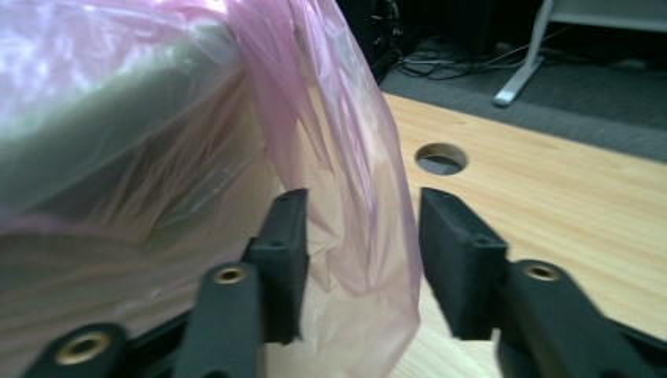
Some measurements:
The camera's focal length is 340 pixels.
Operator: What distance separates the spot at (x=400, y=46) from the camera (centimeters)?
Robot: 184 cm
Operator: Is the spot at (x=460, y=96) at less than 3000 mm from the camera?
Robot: yep
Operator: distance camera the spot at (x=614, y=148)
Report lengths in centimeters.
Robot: 125 cm
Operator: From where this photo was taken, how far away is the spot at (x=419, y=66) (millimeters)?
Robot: 1841 mm
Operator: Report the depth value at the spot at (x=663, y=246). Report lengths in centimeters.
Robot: 24 cm
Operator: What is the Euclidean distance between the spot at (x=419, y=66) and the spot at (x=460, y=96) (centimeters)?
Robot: 35 cm
